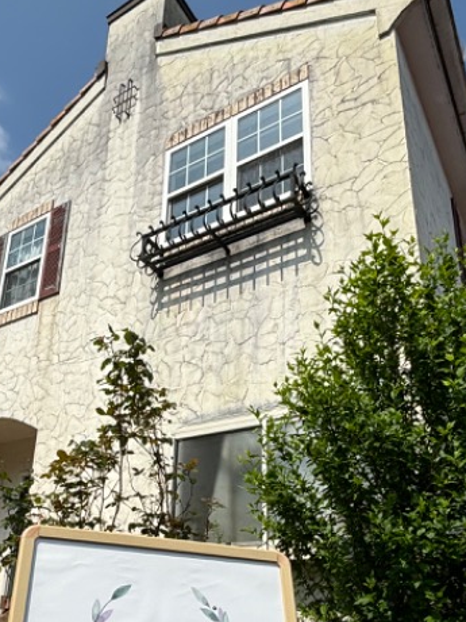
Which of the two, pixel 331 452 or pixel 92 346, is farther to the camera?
pixel 92 346

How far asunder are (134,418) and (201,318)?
1.40 meters

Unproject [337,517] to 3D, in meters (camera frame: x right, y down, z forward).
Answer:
(0.68, 1.37, 3.79)

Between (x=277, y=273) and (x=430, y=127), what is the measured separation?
332cm

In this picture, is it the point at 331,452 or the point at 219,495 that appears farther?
the point at 219,495

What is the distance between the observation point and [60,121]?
33.1ft

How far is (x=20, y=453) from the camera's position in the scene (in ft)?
29.0

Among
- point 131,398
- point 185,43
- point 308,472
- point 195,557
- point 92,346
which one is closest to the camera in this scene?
point 195,557

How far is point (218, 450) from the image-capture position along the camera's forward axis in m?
5.79

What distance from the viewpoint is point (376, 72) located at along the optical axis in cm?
696

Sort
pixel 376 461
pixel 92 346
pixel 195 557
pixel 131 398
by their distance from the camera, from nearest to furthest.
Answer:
pixel 195 557
pixel 376 461
pixel 131 398
pixel 92 346

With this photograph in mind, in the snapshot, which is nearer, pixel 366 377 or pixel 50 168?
pixel 366 377

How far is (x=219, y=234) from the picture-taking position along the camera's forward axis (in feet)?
22.2

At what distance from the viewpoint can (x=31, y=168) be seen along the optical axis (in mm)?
10230

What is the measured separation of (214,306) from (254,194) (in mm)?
1337

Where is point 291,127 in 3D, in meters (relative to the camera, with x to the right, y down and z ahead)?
(0.58, -1.94, 7.27)

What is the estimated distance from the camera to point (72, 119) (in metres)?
10.0

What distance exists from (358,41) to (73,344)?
468 centimetres

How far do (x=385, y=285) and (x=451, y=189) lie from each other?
588cm

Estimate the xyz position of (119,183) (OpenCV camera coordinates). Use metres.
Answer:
(-1.61, -1.68, 8.48)

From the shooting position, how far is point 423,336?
3974 mm

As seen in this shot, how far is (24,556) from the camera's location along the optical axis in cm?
180

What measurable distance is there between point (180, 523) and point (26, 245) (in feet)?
19.5
